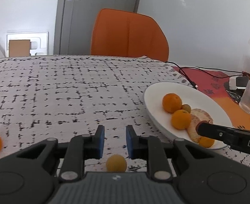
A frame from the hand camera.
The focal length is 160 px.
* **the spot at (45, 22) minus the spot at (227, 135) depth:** 1157 mm.
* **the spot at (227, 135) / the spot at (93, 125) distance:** 201 mm.
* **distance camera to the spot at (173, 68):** 550 mm.
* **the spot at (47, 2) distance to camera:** 1194 mm.
